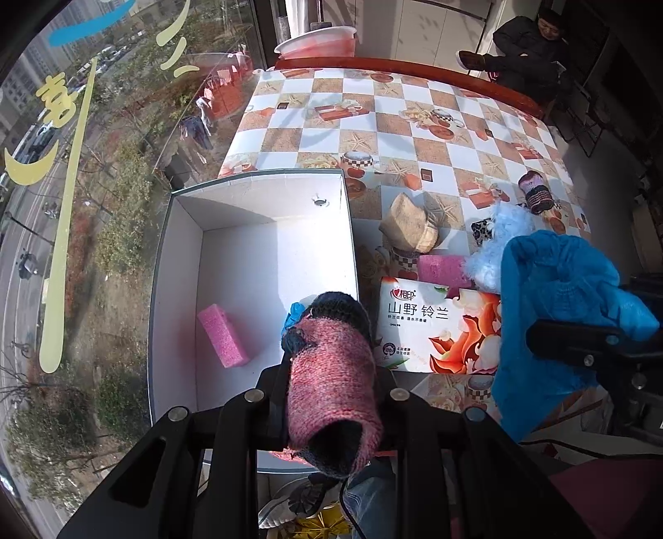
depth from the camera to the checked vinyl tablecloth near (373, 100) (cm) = 41.4
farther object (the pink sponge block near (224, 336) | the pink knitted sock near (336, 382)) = pink sponge block
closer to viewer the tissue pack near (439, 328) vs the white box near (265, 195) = tissue pack
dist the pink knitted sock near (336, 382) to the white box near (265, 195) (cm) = 26.7
